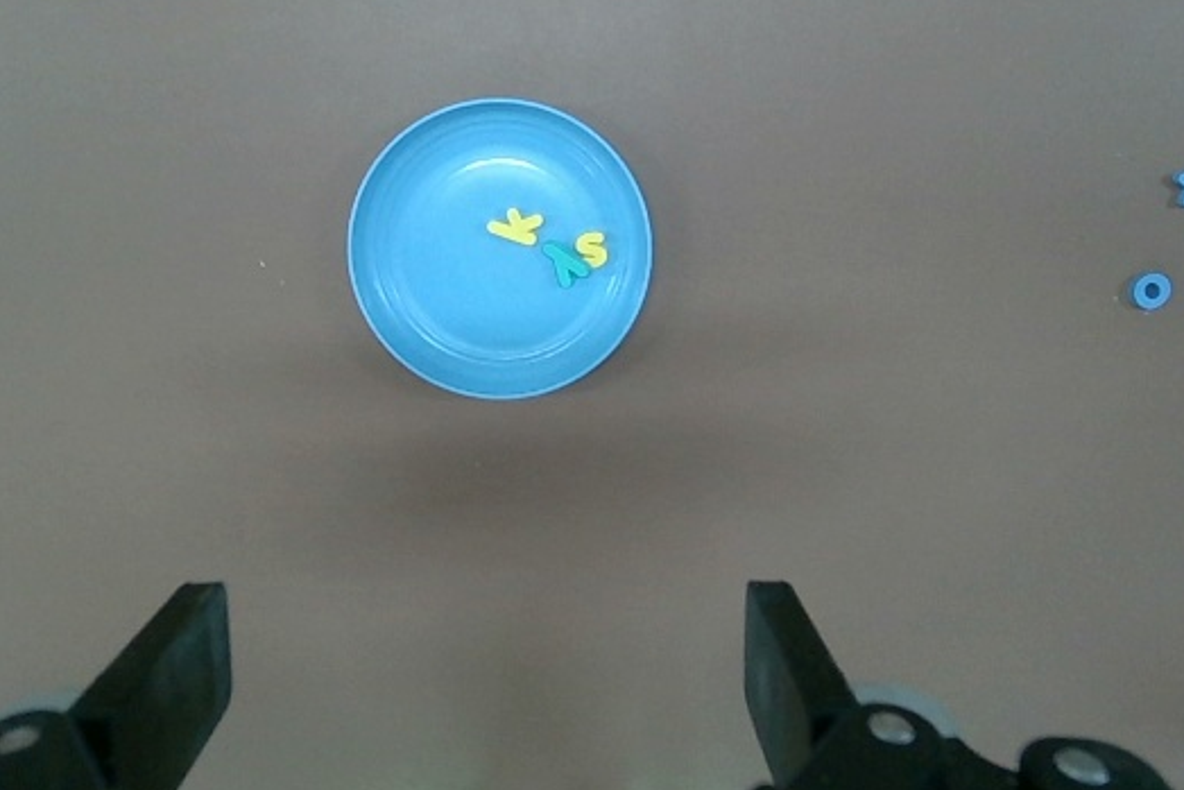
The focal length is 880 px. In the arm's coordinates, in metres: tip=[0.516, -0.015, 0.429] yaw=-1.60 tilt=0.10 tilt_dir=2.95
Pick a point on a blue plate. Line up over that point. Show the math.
Blue plate: pixel (429, 308)
Where the gripper would land: (540, 245)
Offset right in the picture ≈ -0.076 m
Offset up in the picture ≈ -0.042 m
Picture right, in the arm's axes = (cos(yaw), sin(yaw)) = (cos(-1.60), sin(-1.60)) = (-0.029, -1.000)
Picture up, in the arm's axes = (-sin(yaw), cos(yaw)) = (1.000, -0.029)
Move = offset right * picture right + offset up * picture up = -0.076 * (-0.029, -1.000) + (-0.042) * (1.000, -0.029) = (-0.040, 0.077) m
Goal = tip + move = (0.516, -0.015) + (-0.040, 0.077) = (0.476, 0.062) m
Length of the move = sqrt((-0.040)^2 + 0.077^2) = 0.087 m
Lined up already (within 0.02 m)? 0.087 >= 0.02, so no
